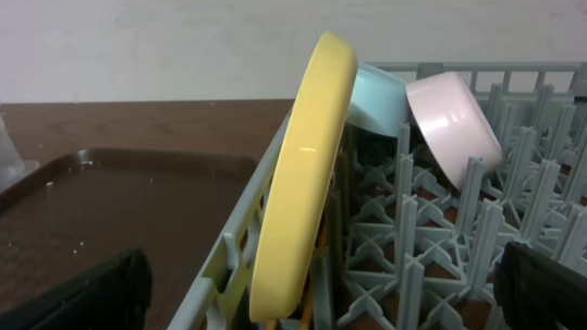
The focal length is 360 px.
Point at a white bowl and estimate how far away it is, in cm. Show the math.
Location: (453, 124)
Edges: (425, 142), (481, 111)
Apparent size = √((481 − 425)² + (142 − 111)²) = 64 px
True size ≈ 5.6 cm
Depth = focal length × true size ÷ apparent size = 360 × 5.6 ÷ 64 = 31.5 cm
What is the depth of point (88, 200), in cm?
39.9
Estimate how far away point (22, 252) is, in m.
0.336
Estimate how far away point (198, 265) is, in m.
0.312
